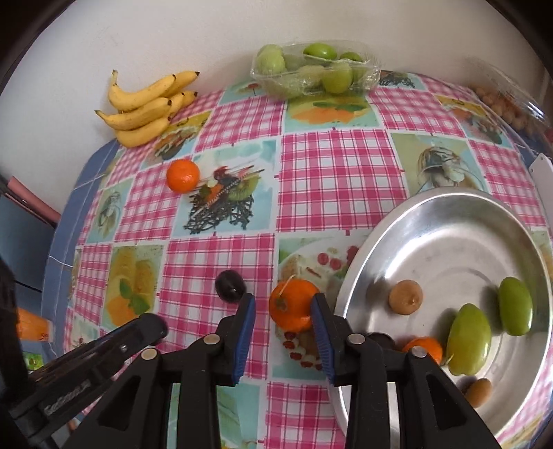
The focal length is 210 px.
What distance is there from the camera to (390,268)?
0.145 m

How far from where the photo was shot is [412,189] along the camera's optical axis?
0.169m

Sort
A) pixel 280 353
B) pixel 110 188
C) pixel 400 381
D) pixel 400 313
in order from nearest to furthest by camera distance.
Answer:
1. pixel 400 381
2. pixel 400 313
3. pixel 280 353
4. pixel 110 188

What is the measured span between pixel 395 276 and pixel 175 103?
429 mm

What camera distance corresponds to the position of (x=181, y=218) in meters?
0.220

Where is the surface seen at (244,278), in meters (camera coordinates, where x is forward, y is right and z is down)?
(0.177, -0.031, 0.030)

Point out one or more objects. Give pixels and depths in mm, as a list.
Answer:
- fruit punnet (316, 71): 203 mm
- tangerine (294, 304): 119 mm

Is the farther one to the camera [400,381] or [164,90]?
[164,90]

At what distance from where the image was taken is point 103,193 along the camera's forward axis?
1.004ft

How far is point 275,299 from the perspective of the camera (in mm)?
126

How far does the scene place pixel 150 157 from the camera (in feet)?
0.951

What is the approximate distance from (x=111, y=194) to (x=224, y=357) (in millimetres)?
388

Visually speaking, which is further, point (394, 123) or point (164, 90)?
point (164, 90)

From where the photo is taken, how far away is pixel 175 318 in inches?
7.02

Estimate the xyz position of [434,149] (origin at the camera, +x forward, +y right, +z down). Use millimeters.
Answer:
(175, 174, -107)

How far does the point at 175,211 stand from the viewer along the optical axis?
0.745 ft

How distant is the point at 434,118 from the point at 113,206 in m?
0.506

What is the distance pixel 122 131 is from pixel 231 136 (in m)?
0.290
